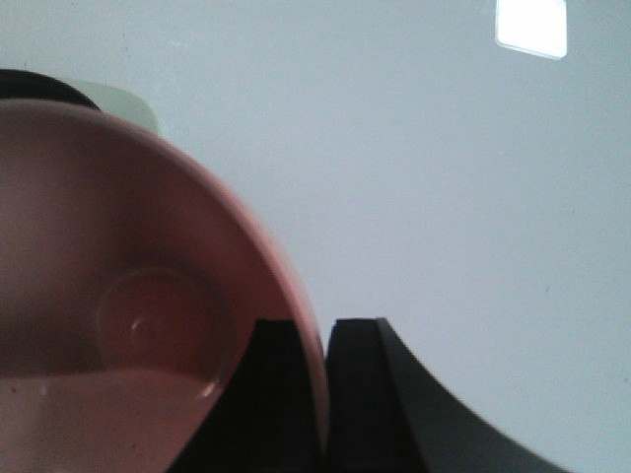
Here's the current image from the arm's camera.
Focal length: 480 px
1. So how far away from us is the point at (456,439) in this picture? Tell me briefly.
Looks like 7.0 centimeters.
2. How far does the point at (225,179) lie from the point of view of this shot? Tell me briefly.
I'd say 43.7 centimeters.
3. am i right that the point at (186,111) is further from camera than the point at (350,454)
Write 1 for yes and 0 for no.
1
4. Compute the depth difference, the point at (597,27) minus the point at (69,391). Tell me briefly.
It's 40.6 centimeters farther away.
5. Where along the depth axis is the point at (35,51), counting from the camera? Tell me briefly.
Estimated at 42.9 centimeters.
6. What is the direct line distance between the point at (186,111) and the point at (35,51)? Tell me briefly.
Looks like 13.8 centimeters.
